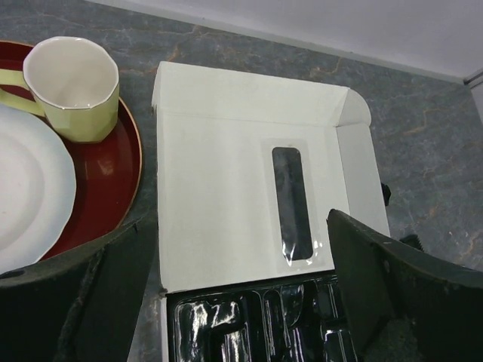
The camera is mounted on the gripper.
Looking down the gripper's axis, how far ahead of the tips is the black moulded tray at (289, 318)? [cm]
About 2.0cm, forward only.

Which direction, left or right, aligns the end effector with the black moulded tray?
Easy: right.

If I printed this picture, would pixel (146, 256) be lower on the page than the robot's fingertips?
Yes.

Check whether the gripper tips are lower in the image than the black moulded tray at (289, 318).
No.

